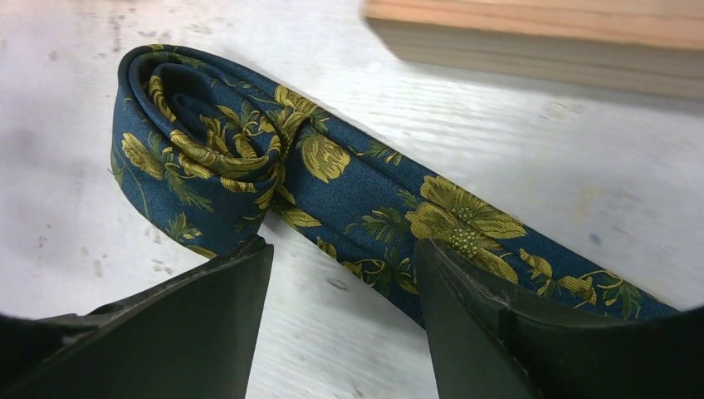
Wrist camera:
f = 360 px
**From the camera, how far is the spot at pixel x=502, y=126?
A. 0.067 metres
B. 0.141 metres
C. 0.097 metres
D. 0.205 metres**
B.

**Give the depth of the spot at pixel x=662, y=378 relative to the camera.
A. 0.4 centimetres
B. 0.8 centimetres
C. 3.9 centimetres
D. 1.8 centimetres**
C.

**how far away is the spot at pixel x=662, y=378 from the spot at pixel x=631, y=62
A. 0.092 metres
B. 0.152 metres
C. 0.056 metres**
A.

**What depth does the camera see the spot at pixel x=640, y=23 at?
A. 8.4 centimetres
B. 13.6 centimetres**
A.

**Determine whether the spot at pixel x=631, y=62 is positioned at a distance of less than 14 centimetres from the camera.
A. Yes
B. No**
A.

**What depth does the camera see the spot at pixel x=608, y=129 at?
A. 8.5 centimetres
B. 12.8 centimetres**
B.

